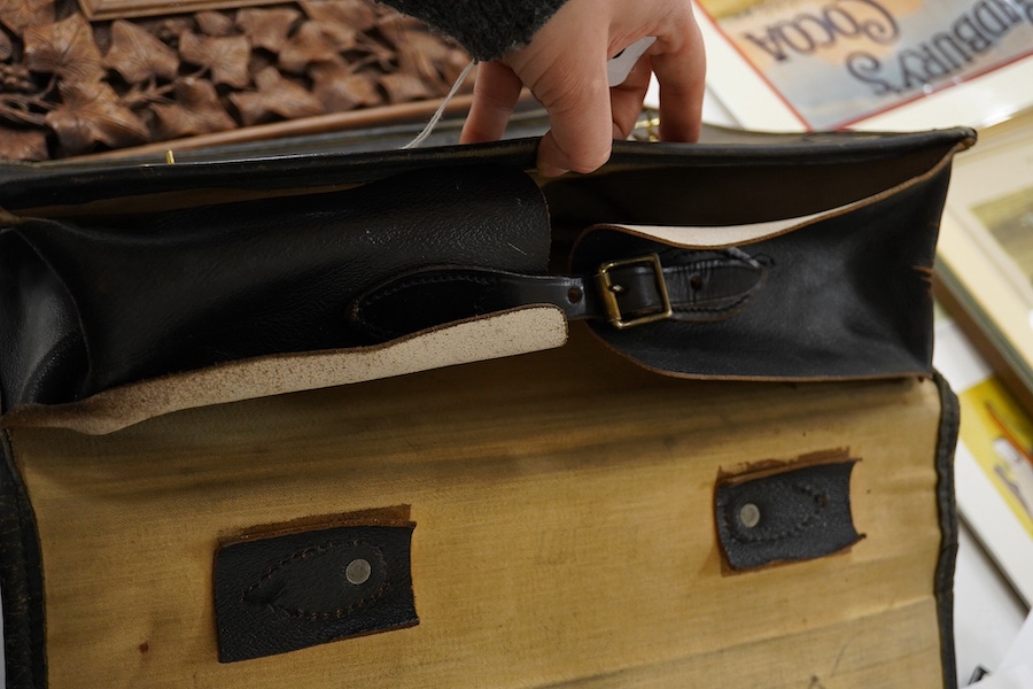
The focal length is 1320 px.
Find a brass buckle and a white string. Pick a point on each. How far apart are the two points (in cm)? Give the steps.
Brass buckle: at (615, 289), depth ~ 50.3 cm
White string: at (441, 108), depth ~ 51.8 cm
Offset in the image plane ~ 9.8 cm
Depth offset = 51.8 - 50.3 = 1.5 cm
Straight-line distance = sqrt(offset in the image plane**2 + depth offset**2) = sqrt(9.8**2 + 1.5**2) = 9.9 cm
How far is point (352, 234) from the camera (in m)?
0.46
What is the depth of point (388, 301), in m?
0.47
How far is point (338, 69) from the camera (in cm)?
69.0
